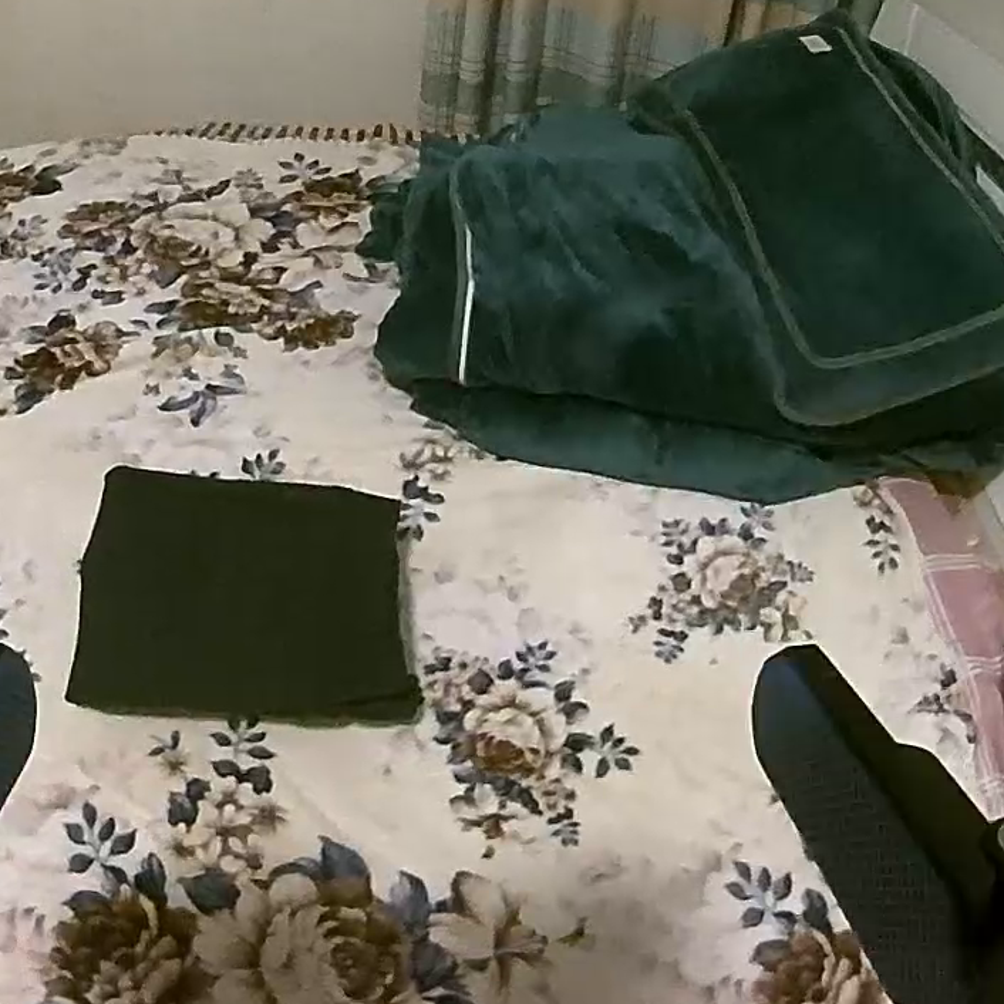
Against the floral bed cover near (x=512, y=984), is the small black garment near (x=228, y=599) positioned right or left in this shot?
Left.
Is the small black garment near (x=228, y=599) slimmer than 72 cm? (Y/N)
Y.
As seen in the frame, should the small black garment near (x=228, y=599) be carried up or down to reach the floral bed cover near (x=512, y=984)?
Down.
